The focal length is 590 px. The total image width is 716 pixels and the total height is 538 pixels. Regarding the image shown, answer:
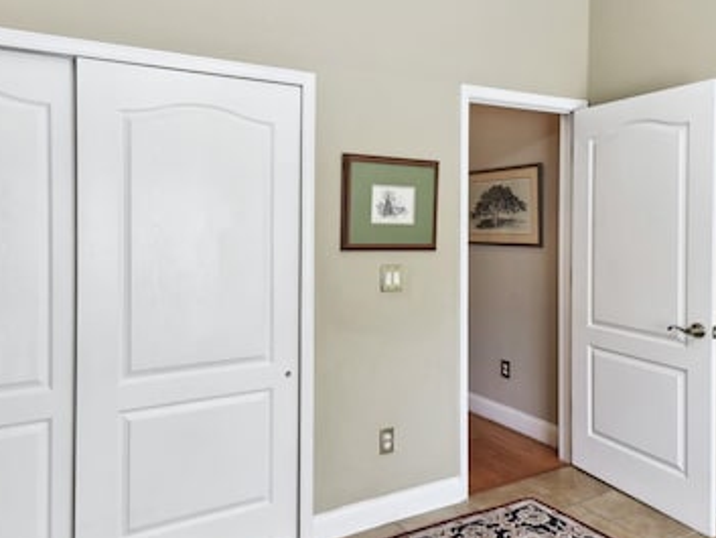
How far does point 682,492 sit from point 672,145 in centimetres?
159

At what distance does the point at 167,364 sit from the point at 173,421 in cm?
22

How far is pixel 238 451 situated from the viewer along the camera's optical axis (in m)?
2.47

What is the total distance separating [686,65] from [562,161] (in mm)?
782

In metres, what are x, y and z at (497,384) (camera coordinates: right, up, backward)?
(0.97, -0.79, -4.23)

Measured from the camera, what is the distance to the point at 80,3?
203cm

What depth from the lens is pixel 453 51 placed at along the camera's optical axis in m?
2.86

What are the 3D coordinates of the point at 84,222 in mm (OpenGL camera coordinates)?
(-981, 172, -2076)

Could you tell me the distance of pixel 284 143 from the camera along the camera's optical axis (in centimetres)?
242

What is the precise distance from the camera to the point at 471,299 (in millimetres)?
4455

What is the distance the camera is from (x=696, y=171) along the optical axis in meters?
2.63

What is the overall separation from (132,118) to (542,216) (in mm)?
2556

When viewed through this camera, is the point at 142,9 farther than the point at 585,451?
No

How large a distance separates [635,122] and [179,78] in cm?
218

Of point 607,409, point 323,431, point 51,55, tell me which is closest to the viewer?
point 51,55

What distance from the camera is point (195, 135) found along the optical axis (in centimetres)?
224

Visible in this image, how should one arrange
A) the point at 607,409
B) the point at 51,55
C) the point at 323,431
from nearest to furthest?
the point at 51,55 < the point at 323,431 < the point at 607,409

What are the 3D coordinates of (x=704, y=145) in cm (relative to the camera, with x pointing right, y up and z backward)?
(151, 55, -258)

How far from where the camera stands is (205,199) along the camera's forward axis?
229 cm

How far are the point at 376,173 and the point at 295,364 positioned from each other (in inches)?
36.0

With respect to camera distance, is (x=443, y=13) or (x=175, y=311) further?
(x=443, y=13)

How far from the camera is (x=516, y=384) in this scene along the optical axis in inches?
160
